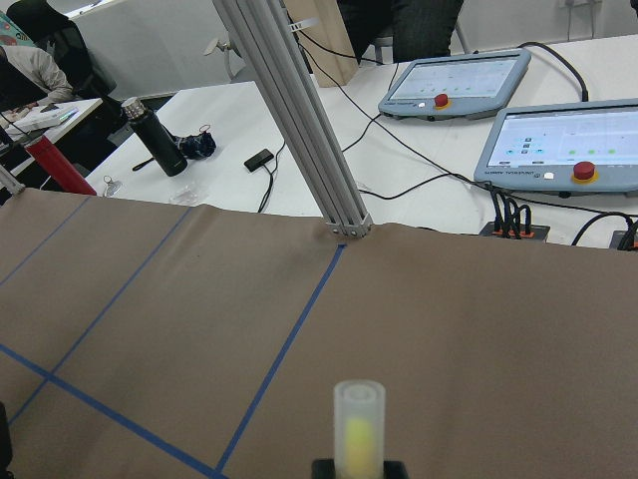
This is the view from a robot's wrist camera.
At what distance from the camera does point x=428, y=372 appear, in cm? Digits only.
51.4

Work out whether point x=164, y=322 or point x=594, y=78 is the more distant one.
point x=594, y=78

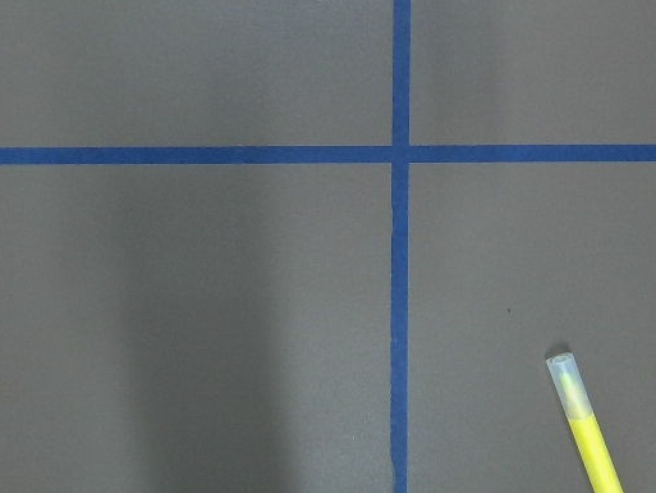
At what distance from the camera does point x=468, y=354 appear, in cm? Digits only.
35.2

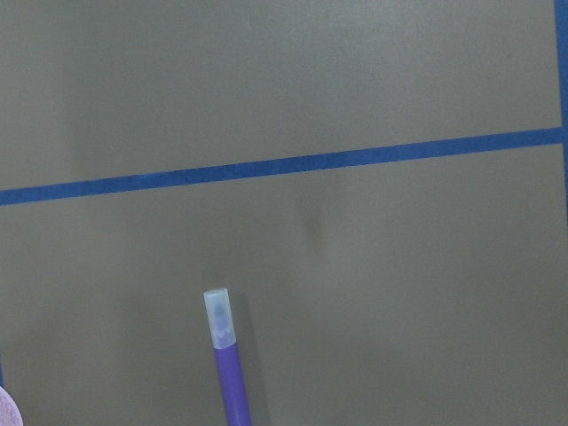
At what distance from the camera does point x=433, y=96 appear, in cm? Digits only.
25.6

